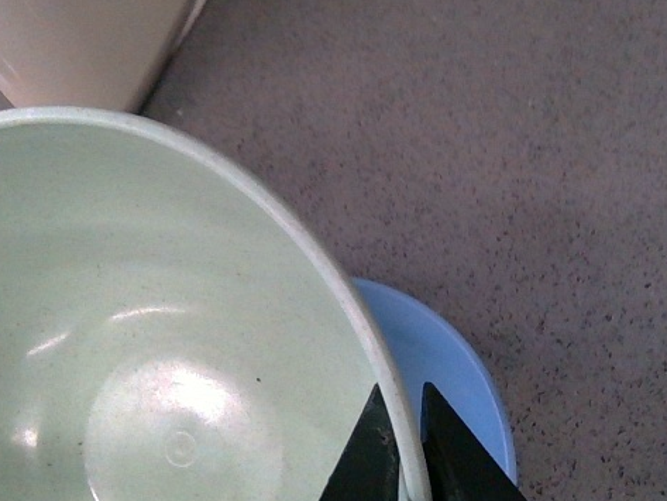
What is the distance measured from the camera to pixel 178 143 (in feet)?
0.266

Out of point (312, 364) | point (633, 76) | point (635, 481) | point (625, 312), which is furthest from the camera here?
point (633, 76)

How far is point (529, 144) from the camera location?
302mm

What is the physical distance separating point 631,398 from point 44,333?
22.0 centimetres

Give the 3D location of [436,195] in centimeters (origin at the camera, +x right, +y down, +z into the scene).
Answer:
(5.4, -2.9, 29.4)

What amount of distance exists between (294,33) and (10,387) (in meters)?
0.293

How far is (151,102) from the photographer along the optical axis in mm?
354

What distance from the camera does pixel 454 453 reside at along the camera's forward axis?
0.077 m

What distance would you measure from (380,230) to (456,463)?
21.6 centimetres

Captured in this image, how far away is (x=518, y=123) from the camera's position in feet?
1.017

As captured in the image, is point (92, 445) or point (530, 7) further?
point (530, 7)

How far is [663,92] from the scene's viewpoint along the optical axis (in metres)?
0.306

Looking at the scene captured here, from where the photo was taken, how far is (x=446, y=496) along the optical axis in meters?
0.071

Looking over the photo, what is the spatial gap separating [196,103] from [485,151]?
17.6cm

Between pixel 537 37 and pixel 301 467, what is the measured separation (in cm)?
30.4

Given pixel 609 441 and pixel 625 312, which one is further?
pixel 625 312

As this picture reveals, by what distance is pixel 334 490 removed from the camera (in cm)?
7.1

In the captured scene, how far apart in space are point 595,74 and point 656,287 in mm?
135

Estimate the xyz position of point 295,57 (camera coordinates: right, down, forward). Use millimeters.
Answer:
(-24, -121, 358)

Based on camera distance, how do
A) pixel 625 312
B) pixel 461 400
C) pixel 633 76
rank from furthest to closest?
pixel 633 76 → pixel 625 312 → pixel 461 400

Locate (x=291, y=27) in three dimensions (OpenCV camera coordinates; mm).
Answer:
(-28, -145, 372)

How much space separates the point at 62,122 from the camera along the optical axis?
0.283ft

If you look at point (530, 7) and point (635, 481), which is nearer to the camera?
point (635, 481)
